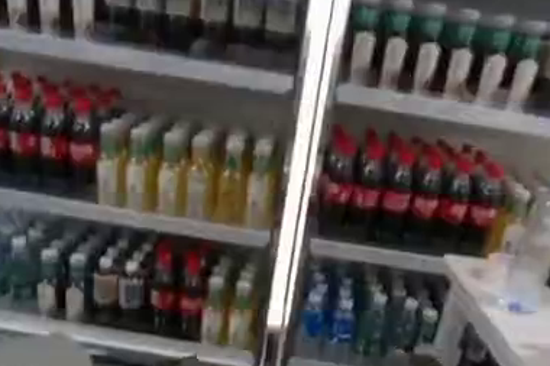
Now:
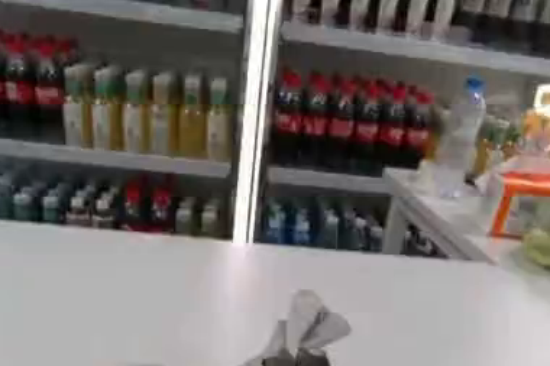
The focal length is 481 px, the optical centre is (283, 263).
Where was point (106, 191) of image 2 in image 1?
[138, 250]
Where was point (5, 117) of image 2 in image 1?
[37, 172]
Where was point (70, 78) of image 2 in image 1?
[106, 135]
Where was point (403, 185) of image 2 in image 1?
[468, 287]
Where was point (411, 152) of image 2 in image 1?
[476, 231]
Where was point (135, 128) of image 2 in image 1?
[170, 190]
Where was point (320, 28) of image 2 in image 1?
[379, 91]
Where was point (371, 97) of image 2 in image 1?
[432, 167]
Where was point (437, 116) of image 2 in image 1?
[508, 192]
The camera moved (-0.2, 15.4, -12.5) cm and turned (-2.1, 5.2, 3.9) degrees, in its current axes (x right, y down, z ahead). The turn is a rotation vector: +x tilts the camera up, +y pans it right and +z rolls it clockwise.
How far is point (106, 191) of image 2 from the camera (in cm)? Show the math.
Same point in image 1: (138, 250)
Lens distortion: small
Without the rotation = (138, 250) rotated by (2.1, -5.2, -3.9) degrees = (88, 243)
Disparity in y = 243 - 191 = 52 px
Pixels from centre = 243 - 263 = -20 px
Depth = (focal length * move down - pixels from centre * move ahead) / disparity = (481 * 15.4 - (-20) * (-12.5)) / 52 = (7407.4 - 250) / 52 = 7157.4 / 52 = 137.6 cm
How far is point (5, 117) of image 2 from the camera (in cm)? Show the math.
Same point in image 1: (37, 172)
Lens distortion: small
Without the rotation = (37, 172) rotated by (2.1, -5.2, -3.9) degrees = (-30, 168)
Disparity in y = 168 - 117 = 51 px
Pixels from centre = 168 - 263 = -95 px
Depth = (focal length * move down - pixels from centre * move ahead) / disparity = (481 * 15.4 - (-95) * (-12.5)) / 51 = (7407.4 - 1187.5) / 51 = 6219.9 / 51 = 122.0 cm
